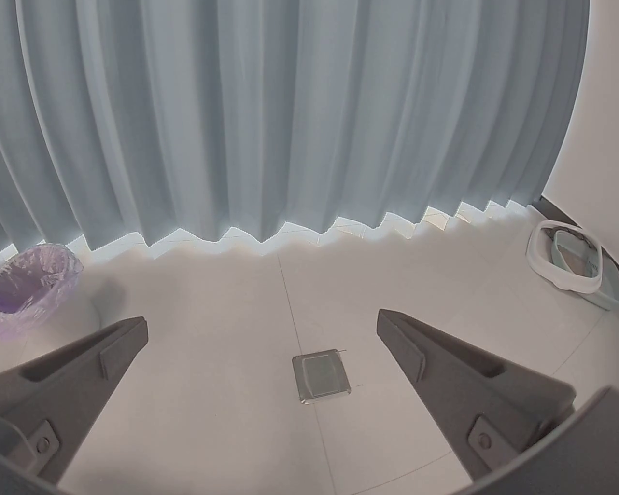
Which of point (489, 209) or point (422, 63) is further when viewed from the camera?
point (489, 209)

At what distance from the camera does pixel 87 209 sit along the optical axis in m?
0.59

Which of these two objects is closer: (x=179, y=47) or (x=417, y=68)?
(x=179, y=47)

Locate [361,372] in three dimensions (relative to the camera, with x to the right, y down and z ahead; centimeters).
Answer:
(12.7, 29.5, 57.5)

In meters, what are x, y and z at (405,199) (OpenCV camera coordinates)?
(0.358, -0.164, 0.894)

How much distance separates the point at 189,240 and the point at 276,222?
0.32 metres

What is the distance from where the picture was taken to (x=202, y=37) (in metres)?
0.39

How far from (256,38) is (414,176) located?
0.66 meters

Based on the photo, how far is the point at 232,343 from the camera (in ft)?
1.94

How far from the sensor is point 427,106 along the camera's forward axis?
2.102ft

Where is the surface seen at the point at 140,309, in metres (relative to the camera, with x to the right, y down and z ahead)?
(-0.465, 0.194, 0.606)

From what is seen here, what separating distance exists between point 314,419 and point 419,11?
0.98 meters

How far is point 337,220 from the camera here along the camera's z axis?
94.3 cm

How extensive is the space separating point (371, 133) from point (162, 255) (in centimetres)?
77.0

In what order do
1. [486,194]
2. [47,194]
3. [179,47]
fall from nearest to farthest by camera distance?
[179,47], [47,194], [486,194]

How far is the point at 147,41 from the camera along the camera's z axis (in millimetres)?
387

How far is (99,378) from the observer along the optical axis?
5.6 centimetres

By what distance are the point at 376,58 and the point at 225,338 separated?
81.3 centimetres

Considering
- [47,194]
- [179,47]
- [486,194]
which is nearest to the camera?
[179,47]

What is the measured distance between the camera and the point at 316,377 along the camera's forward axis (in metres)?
0.56

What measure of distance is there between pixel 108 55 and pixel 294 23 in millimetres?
454

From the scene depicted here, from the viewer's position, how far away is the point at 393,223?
3.178 feet

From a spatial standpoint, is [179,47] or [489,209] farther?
[489,209]
